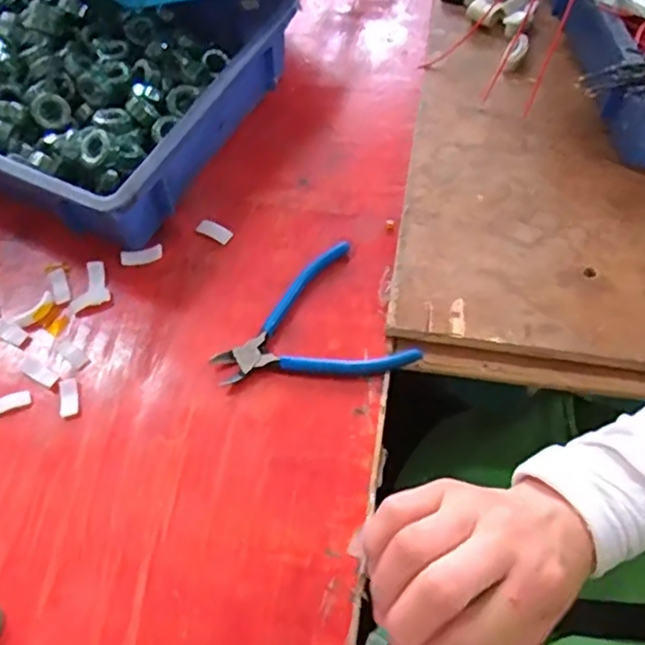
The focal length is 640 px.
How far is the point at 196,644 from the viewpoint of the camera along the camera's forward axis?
1.267ft

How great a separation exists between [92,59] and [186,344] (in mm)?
299

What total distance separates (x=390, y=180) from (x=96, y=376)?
0.978 ft

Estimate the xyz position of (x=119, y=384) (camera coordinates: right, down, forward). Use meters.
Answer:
(-0.153, 0.047, 0.480)

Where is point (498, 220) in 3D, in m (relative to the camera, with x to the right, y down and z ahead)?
(0.145, -0.084, 0.527)

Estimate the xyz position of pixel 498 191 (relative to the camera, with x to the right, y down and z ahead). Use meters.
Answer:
(0.150, -0.112, 0.543)

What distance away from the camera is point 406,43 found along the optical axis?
0.661 m

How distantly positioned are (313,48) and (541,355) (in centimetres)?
39.5

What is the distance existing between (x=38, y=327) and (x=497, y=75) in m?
0.474

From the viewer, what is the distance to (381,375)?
47.4 centimetres

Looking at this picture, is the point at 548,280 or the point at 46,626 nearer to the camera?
the point at 46,626

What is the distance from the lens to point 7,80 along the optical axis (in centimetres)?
57.4

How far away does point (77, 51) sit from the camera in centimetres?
60.2

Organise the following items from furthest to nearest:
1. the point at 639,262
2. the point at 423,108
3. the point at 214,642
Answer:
the point at 423,108, the point at 639,262, the point at 214,642

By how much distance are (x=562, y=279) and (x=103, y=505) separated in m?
0.378

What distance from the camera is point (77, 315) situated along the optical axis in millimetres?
513

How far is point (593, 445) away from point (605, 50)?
14.53 inches

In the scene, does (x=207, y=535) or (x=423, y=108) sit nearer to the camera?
(x=207, y=535)

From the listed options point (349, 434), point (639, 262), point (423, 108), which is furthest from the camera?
point (423, 108)

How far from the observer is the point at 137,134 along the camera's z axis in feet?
1.782

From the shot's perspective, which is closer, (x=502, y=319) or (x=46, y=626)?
(x=46, y=626)

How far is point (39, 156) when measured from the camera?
528mm

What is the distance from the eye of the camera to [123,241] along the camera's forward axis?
53.4cm
